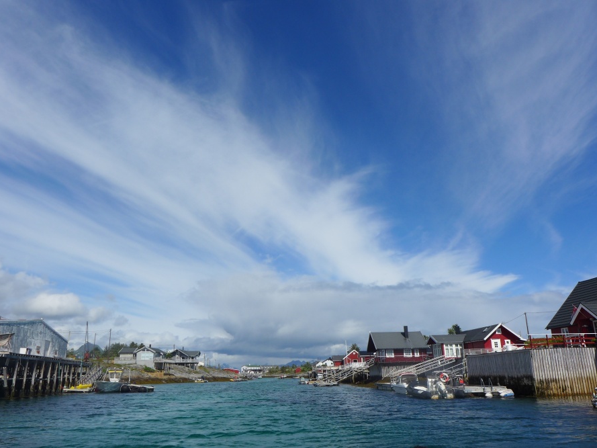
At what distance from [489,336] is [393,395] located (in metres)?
19.9

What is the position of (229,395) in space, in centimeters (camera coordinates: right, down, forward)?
(-1097, 2704, 6532)

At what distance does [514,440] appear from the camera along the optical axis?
21.9 meters

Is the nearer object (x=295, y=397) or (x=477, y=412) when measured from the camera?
(x=477, y=412)

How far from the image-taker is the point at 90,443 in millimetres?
24278

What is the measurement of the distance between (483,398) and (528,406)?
976 cm

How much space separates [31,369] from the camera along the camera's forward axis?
65.2 m

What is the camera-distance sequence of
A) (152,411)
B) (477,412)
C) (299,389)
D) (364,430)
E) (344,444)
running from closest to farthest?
1. (344,444)
2. (364,430)
3. (477,412)
4. (152,411)
5. (299,389)

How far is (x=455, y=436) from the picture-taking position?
78.3 feet

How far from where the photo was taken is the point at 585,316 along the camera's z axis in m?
43.0

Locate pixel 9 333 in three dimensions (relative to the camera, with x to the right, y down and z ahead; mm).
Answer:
(-37427, 14115, 52836)

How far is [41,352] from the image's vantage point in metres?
65.5

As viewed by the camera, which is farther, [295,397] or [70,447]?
[295,397]

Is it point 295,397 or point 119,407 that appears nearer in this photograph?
point 119,407

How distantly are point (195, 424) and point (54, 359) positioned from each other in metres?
43.9

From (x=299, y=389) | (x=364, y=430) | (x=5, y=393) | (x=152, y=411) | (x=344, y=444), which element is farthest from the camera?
(x=299, y=389)

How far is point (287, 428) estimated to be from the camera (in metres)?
28.9

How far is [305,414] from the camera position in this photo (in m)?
36.8

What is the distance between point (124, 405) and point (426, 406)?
33.6m

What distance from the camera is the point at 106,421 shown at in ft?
112

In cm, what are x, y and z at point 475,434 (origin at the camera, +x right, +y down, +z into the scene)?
(1020, 1213, 2407)

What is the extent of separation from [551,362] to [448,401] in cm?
1039

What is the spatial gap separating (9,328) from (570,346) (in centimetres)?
6783
